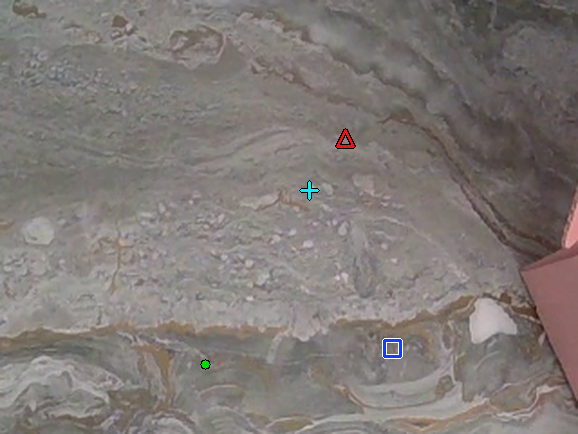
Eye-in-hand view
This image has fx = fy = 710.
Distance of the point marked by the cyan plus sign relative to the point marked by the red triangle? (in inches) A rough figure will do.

Roughly 1 inch in a straight line.

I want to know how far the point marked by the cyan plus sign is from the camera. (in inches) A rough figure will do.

It's roughly 11 inches from the lens.

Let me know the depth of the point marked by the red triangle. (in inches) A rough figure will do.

Depth: 11 inches.

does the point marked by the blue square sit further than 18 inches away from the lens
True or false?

false

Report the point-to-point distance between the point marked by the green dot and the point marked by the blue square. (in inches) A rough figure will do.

Straight line: 3 inches.

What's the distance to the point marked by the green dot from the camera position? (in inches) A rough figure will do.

About 10 inches.

